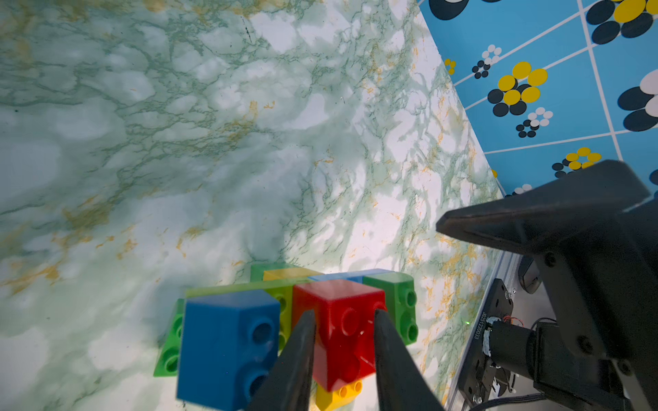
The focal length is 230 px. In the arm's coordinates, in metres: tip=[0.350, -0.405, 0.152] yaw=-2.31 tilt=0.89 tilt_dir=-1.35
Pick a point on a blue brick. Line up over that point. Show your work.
Blue brick: at (229, 344)
Where the gripper would land: (339, 323)
Gap right in the picture ≈ -0.040 m
Gap up in the picture ≈ -0.002 m
Picture right, in the arm's axes = (cos(yaw), sin(yaw)) = (cos(-2.31), sin(-2.31)) = (-0.674, -0.739)
Picture up, in the arm's axes = (-sin(yaw), cos(yaw)) = (0.739, -0.674)
Move = gap right × picture right + gap up × picture up = -0.040 × (-0.674, -0.739) + (-0.002) × (0.739, -0.674) = (0.025, 0.031) m
Goal = tip + move = (0.350, -0.405) + (0.025, 0.031) = (0.375, -0.374) m
Distance to move = √(0.025² + 0.031²) = 0.040 m
Lined up before moving (within 0.02 m)? 0.040 ≥ 0.02, so no
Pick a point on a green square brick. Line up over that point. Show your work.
Green square brick: at (284, 293)
Where the gripper would land: (339, 323)
Gap right in the picture ≈ -0.013 m
Gap up in the picture ≈ 0.008 m
Picture right, in the arm's axes = (cos(yaw), sin(yaw)) = (cos(-2.31), sin(-2.31)) = (-0.674, -0.739)
Picture up, in the arm's axes = (-sin(yaw), cos(yaw)) = (0.739, -0.674)
Move = gap right × picture right + gap up × picture up = -0.013 × (-0.674, -0.739) + 0.008 × (0.739, -0.674) = (0.015, 0.004) m
Goal = tip + move = (0.350, -0.405) + (0.015, 0.004) = (0.365, -0.401) m
Distance to move = √(0.015² + 0.004²) = 0.016 m
Lined up before moving (within 0.02 m)? 0.016 < 0.02, so yes
